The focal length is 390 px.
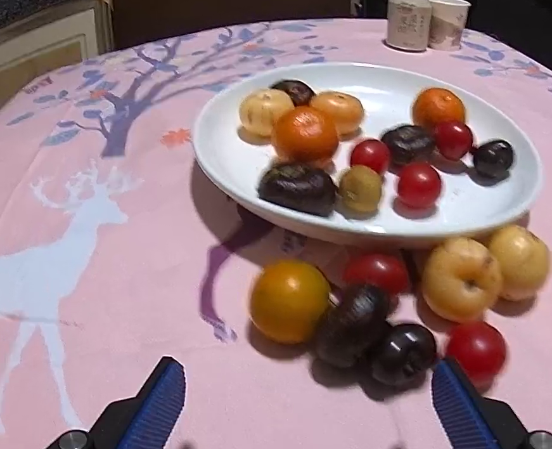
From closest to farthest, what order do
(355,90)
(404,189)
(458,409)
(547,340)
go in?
(458,409)
(547,340)
(404,189)
(355,90)

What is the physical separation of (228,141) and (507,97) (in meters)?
0.341

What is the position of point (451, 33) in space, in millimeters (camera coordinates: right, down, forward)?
(261, -302, 507)

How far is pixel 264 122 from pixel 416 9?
1.185 ft

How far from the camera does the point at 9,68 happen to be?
3.577 feet

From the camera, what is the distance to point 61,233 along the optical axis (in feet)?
0.806

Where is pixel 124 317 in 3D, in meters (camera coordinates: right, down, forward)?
(-0.082, 0.048, 0.193)

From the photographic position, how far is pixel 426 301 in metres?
0.178

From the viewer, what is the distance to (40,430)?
141 mm

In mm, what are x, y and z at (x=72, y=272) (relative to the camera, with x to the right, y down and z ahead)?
(-127, 27, 218)

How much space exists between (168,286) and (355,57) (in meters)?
0.419

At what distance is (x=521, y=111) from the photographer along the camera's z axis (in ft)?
1.201

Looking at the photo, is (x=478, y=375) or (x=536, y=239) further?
(x=536, y=239)

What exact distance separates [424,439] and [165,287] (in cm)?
15.2

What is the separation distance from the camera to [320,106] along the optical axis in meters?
0.288

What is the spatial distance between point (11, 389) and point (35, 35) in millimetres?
1379

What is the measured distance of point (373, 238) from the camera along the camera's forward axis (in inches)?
7.08

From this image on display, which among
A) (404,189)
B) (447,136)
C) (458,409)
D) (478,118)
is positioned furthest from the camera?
(478,118)

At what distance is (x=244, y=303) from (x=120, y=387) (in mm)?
76

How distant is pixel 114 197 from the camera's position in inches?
10.83

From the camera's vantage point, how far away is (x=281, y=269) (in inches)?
6.64

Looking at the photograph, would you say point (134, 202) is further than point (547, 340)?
Yes
